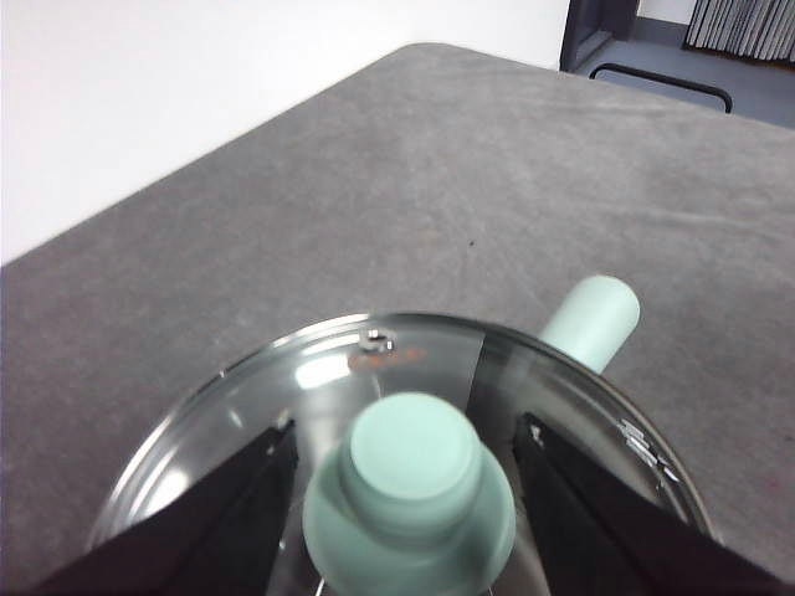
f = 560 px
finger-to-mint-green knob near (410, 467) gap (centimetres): 1
